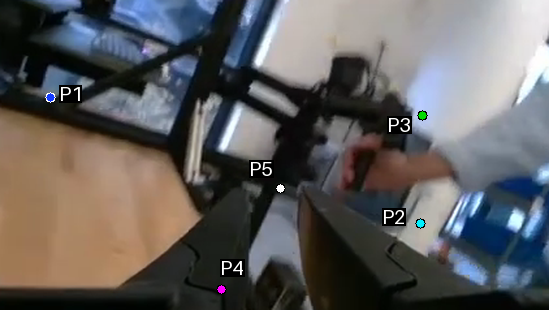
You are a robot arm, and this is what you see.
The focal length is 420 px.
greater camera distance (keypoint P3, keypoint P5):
Keypoint P3
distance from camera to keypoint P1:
0.68 meters
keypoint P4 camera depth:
0.06 meters
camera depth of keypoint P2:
2.74 meters
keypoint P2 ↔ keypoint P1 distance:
2.49 meters
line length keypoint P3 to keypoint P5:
1.96 meters
